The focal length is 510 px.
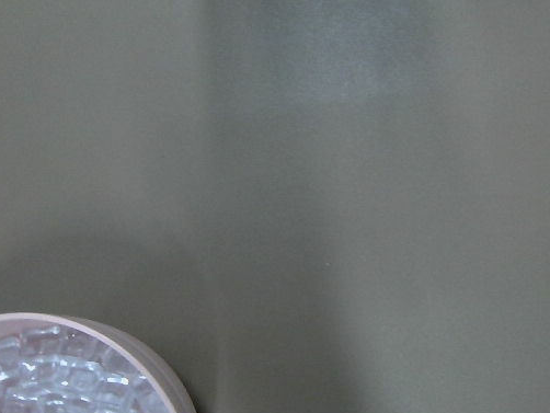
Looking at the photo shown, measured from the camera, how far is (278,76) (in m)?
0.375

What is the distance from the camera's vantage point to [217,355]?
37.1 cm

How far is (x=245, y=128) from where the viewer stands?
377mm

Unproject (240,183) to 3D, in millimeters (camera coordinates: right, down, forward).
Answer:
(-25, -17, 375)

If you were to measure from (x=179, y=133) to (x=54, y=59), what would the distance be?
0.117 metres

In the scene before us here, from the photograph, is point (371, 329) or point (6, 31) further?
point (6, 31)

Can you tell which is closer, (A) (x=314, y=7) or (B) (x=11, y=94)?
(A) (x=314, y=7)

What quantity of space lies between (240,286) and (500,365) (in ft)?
0.624

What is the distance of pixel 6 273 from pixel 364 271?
0.276 meters

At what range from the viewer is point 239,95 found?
1.244 feet

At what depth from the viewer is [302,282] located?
0.363 metres

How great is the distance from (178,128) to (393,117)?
159 mm

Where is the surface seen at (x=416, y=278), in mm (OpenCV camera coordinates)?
(100, 51, 349)

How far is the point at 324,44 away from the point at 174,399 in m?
0.259

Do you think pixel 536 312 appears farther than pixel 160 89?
No

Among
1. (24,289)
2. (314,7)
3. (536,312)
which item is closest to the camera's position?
(536,312)

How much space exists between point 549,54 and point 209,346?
317 millimetres

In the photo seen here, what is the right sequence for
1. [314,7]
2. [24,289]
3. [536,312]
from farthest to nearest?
1. [24,289]
2. [314,7]
3. [536,312]

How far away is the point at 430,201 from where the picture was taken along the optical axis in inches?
13.80

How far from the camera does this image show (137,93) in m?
0.393

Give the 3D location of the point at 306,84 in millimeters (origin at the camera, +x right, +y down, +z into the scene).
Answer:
(23, -88, 371)

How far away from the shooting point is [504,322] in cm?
33.7

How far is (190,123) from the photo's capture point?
385 mm
